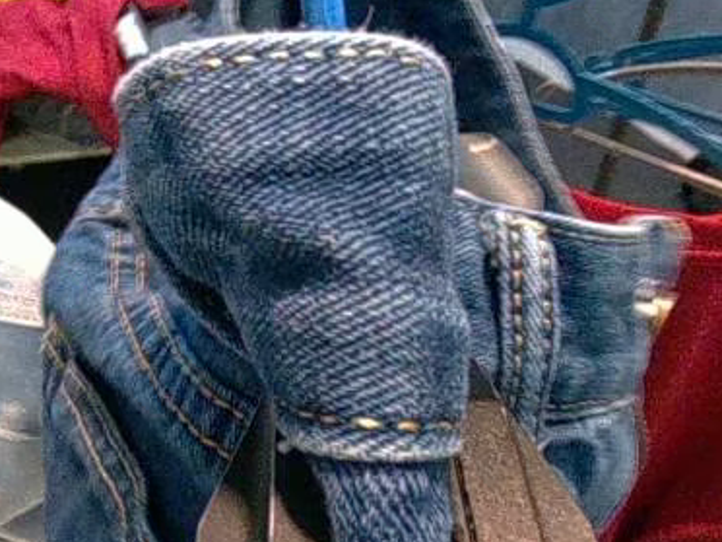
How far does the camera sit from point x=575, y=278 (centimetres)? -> 12.0
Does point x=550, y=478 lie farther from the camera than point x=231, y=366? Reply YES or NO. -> NO
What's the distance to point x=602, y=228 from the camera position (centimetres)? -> 11.9
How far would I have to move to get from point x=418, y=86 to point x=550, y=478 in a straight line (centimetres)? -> 4.0
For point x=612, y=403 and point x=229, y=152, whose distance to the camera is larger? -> point x=612, y=403
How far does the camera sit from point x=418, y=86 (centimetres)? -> 7.1
